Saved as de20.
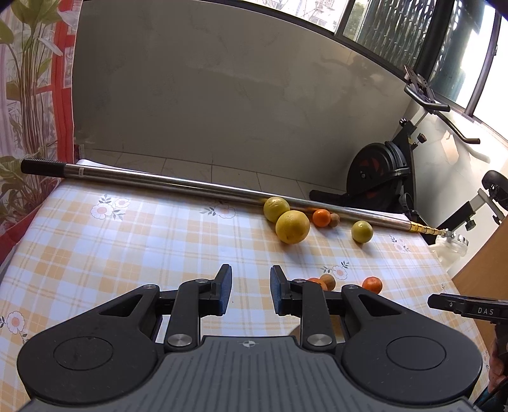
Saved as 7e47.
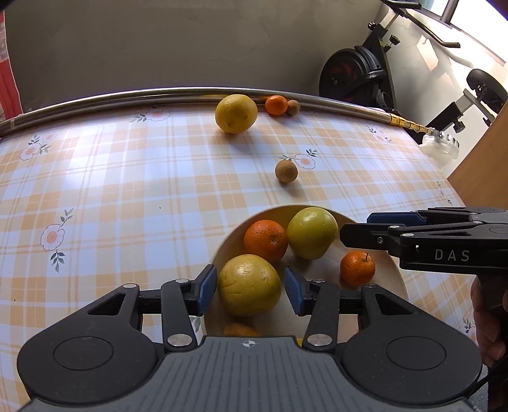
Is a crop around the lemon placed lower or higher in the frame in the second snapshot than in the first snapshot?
Higher
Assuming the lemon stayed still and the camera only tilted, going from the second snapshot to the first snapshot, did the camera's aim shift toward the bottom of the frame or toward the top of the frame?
Toward the top of the frame
